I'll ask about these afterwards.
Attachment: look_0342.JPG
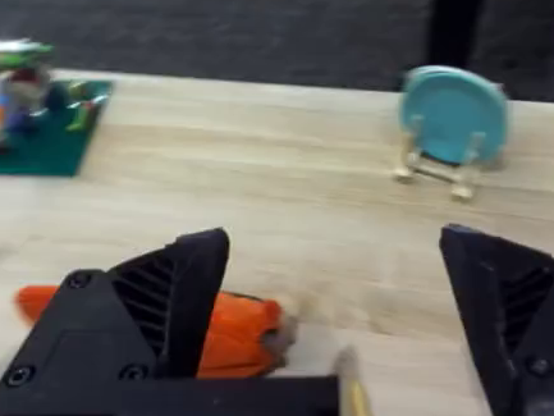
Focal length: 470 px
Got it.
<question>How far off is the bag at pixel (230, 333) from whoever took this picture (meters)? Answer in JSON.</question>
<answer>{"estimate_m": 0.398}</answer>
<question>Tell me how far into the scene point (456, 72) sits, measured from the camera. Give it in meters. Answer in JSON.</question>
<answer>{"estimate_m": 0.438}</answer>
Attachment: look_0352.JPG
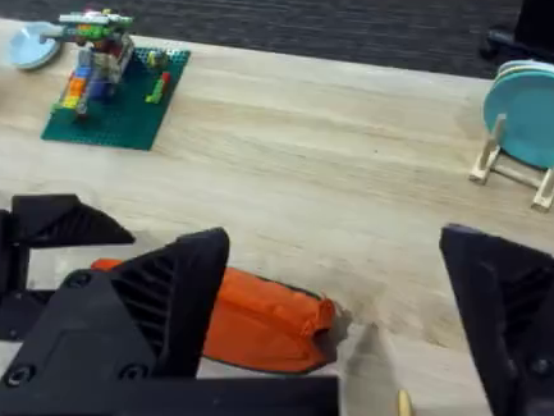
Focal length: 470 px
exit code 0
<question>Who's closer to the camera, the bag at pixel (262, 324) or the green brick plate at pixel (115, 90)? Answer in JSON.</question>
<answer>{"estimate": "bag"}</answer>
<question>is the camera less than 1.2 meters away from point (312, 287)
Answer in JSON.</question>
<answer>{"estimate": true}</answer>
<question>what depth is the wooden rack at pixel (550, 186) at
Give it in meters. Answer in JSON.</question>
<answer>{"estimate_m": 0.438}</answer>
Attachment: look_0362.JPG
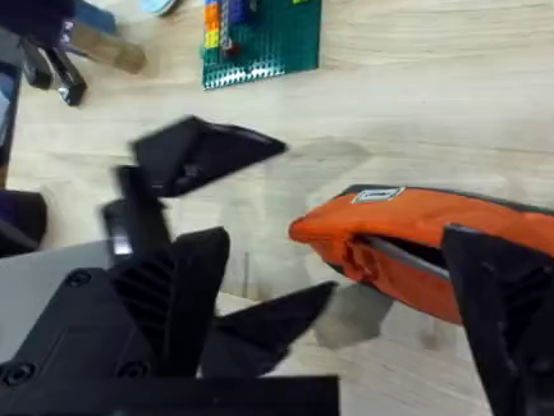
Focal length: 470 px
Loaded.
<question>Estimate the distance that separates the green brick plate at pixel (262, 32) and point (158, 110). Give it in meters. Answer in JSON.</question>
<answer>{"estimate_m": 0.186}</answer>
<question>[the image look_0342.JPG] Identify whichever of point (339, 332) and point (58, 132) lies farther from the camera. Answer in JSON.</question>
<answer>{"estimate": "point (58, 132)"}</answer>
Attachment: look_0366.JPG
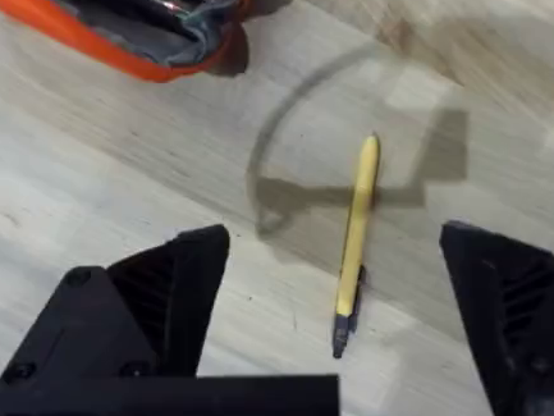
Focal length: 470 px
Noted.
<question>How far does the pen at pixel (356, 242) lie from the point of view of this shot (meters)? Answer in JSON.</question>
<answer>{"estimate_m": 0.277}</answer>
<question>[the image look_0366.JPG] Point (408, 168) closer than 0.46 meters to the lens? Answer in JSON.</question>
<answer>{"estimate": true}</answer>
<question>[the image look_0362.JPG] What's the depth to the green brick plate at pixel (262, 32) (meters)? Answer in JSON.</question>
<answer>{"estimate_m": 0.491}</answer>
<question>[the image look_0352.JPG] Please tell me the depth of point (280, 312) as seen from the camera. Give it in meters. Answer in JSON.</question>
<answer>{"estimate_m": 0.389}</answer>
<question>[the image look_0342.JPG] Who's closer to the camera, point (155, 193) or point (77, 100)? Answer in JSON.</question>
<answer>{"estimate": "point (155, 193)"}</answer>
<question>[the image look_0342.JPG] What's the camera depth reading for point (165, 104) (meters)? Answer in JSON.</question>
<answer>{"estimate_m": 0.643}</answer>
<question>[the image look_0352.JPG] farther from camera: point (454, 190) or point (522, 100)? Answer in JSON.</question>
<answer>{"estimate": "point (454, 190)"}</answer>
